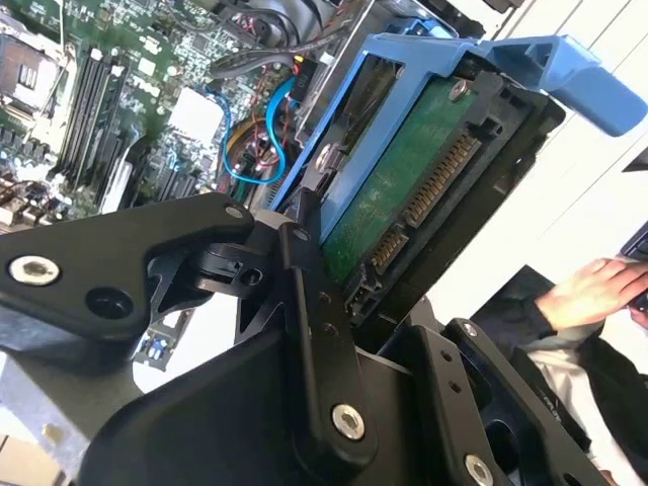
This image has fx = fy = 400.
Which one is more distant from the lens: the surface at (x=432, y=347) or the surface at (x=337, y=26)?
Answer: The surface at (x=337, y=26)
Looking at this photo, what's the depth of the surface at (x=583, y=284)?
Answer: 65.7 cm
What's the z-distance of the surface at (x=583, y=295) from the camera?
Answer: 65.6 cm
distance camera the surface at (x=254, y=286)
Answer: 11.2 cm
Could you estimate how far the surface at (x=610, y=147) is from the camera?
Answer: 44.5 cm
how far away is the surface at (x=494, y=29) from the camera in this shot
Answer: 23.9 cm
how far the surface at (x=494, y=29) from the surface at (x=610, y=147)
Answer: 30.1 cm
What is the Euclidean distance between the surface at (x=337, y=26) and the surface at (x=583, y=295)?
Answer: 60.9 cm
